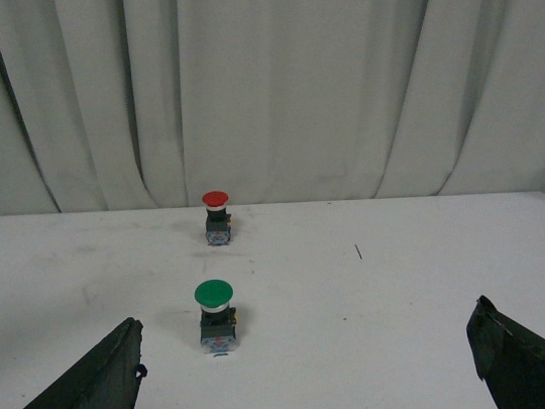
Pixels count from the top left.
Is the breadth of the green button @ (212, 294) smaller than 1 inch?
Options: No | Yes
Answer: No
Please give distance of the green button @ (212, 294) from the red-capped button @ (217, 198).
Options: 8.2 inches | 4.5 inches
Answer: 8.2 inches
